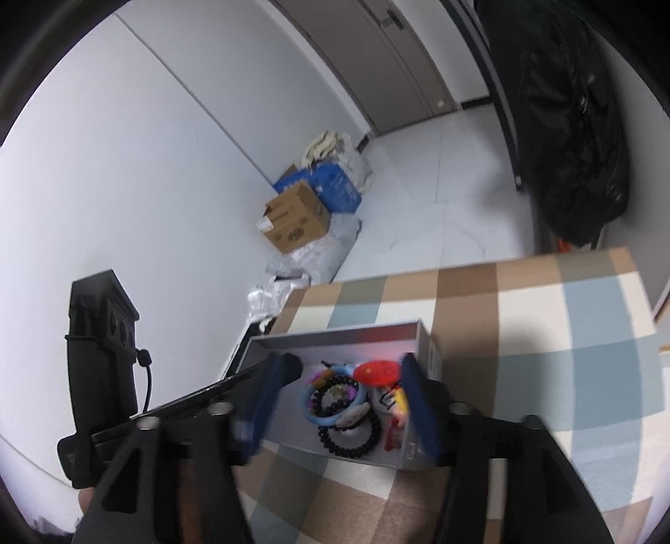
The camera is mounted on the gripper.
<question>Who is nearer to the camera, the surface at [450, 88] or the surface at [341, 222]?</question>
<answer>surface at [341, 222]</answer>
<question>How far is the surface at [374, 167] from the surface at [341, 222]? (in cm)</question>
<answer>78.5</answer>
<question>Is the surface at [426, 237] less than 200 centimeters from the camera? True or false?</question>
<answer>true</answer>
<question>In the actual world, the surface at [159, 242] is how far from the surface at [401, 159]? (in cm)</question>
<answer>148.7</answer>
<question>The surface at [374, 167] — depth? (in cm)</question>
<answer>167.4</answer>
